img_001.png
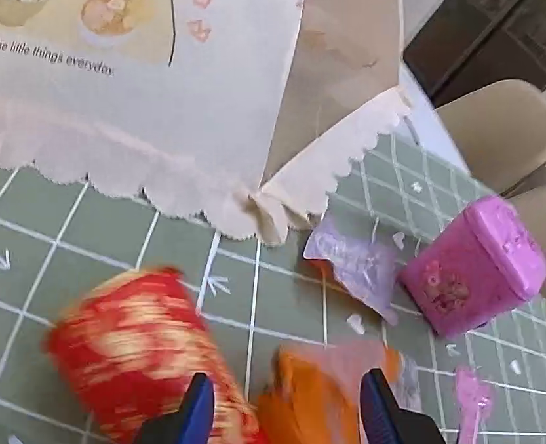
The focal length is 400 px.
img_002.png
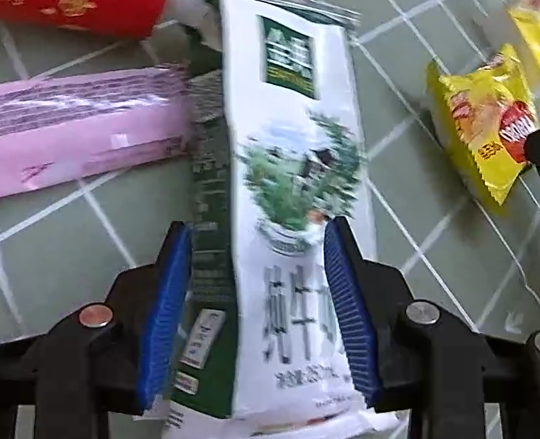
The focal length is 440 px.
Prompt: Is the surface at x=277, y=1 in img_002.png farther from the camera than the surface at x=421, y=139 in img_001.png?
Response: Nope.

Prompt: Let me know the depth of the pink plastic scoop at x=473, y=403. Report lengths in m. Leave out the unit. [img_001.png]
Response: 0.263

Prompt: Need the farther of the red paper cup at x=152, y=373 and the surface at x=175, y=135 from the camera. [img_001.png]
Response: surface at x=175, y=135

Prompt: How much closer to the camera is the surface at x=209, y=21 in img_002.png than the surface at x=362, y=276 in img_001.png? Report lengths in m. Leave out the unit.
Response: 0.155

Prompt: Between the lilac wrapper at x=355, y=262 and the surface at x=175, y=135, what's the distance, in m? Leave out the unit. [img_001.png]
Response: 0.157

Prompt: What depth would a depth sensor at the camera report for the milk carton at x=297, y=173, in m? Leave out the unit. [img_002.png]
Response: 0.131

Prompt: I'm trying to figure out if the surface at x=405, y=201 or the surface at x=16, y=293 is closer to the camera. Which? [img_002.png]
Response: surface at x=16, y=293

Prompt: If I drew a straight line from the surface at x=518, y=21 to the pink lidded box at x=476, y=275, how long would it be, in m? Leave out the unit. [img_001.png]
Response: 1.468

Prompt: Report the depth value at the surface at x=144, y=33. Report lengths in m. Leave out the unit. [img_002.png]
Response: 0.138

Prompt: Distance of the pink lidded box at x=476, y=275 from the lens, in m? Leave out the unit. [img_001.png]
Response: 0.246

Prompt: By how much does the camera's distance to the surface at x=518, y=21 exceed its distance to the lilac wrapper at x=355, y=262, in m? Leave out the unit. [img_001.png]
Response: 0.887

